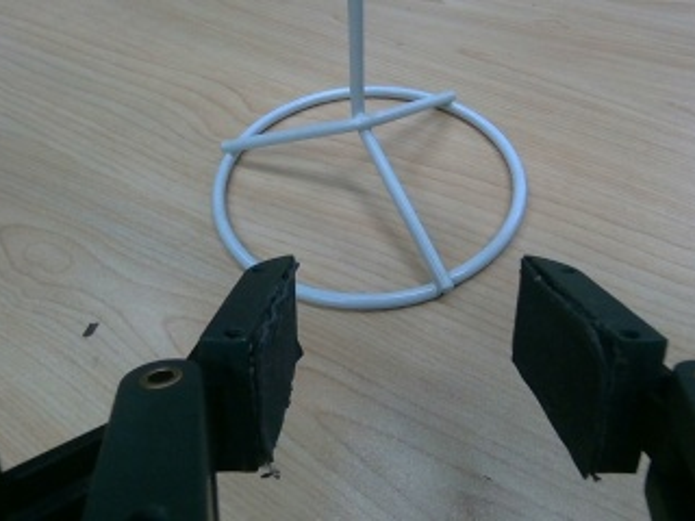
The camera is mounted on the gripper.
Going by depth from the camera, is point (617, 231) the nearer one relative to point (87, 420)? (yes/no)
No.
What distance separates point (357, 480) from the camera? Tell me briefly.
Maybe 136 millimetres.
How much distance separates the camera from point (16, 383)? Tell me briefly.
163 millimetres or so.
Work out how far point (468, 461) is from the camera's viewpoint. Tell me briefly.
Maybe 136 millimetres.
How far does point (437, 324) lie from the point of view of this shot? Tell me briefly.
Around 164 millimetres.
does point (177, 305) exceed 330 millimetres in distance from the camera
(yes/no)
No.
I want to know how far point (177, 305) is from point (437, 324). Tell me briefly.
Around 96 millimetres, point to point.
